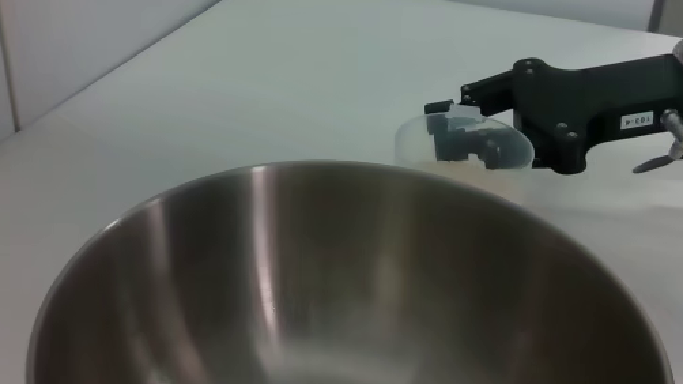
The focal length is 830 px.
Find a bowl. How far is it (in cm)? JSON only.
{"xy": [353, 327], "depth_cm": 40.5}
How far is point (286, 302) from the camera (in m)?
0.405
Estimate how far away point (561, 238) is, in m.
0.352
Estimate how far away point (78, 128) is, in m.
0.605
